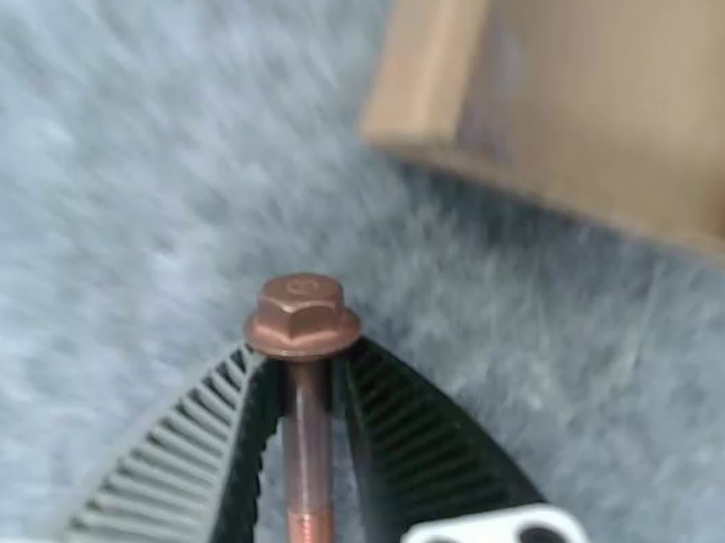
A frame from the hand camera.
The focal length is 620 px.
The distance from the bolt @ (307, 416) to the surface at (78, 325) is 5.5cm.
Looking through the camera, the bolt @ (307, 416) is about 11.6cm away.
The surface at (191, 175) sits 12.6cm from the camera.
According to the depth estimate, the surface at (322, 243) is 13.6cm from the camera.
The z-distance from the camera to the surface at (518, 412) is 15.8cm.
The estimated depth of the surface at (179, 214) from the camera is 12.8cm.
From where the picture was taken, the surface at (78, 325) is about 13.1cm away.
